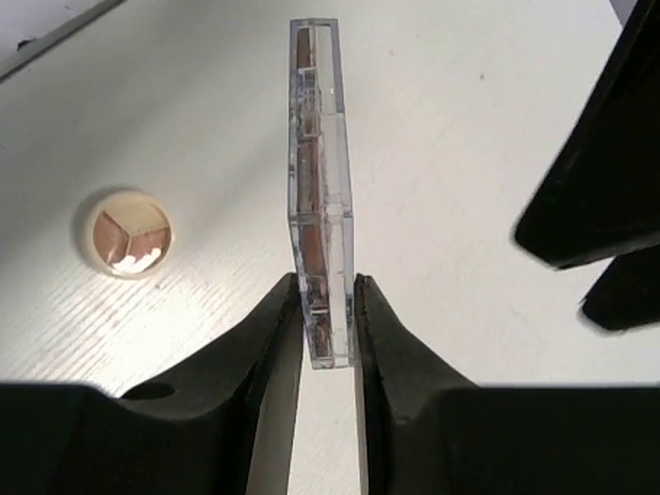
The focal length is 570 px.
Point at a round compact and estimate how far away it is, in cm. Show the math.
Position in the image: (128, 228)
Edges: (90, 215), (167, 254)
Size in pixels = √((167 - 90)² + (254 - 215)²) = 86 px
Real size ≈ 4.5 cm
Distance from the camera = focal length · real size / size in pixels = 570 · 4.5 / 86 = 29.8 cm
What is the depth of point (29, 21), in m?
0.296
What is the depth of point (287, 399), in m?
0.110
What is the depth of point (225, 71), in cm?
36.4
